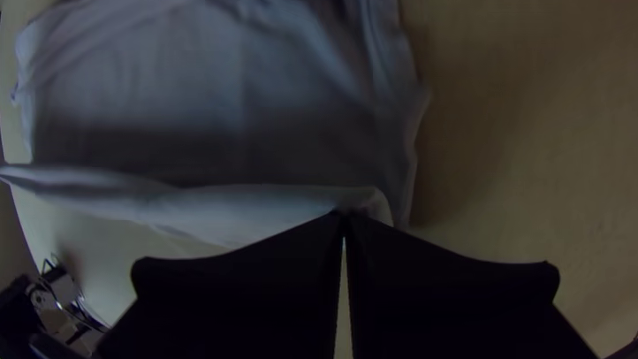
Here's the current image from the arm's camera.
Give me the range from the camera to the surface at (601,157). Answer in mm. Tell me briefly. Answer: Depth: 156 mm.
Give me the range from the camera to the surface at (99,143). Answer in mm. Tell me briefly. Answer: Depth: 272 mm.
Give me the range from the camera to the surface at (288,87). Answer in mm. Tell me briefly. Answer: Depth: 200 mm.
